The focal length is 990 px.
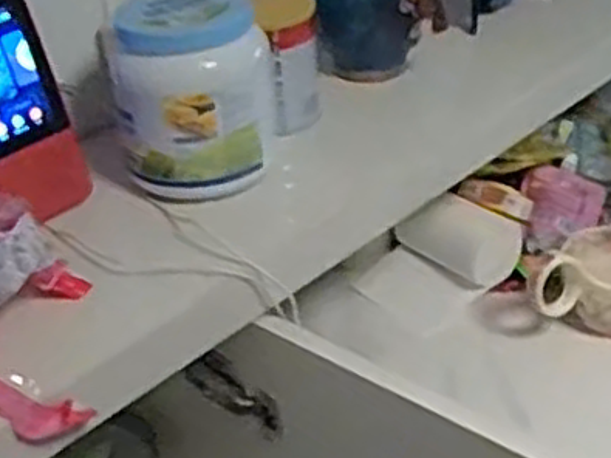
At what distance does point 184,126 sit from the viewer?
0.849 meters

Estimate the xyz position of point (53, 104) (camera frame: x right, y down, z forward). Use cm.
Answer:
(-23.1, -11.4, 89.7)

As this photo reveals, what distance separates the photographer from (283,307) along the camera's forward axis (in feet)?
2.824

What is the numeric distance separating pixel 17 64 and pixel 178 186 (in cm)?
17.9

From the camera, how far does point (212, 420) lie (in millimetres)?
1073

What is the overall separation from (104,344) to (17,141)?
0.246m

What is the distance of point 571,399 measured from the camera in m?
1.035

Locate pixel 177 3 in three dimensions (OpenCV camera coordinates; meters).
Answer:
(-0.112, -0.195, 0.848)

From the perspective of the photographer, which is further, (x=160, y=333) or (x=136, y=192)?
(x=136, y=192)

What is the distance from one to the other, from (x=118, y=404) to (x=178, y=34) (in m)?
0.311

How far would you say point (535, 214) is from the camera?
1.157 m

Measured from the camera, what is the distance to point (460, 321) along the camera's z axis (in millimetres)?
1103

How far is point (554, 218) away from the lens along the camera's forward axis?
1162mm

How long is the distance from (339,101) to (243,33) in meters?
0.234

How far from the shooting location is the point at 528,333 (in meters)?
1.105

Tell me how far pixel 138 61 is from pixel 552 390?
1.786 ft

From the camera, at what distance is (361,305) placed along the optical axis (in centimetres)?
109.6

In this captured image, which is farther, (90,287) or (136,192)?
(136,192)

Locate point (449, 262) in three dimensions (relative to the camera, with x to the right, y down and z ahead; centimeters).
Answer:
(16.1, 3.7, 112.7)

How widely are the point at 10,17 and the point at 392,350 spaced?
0.506 meters
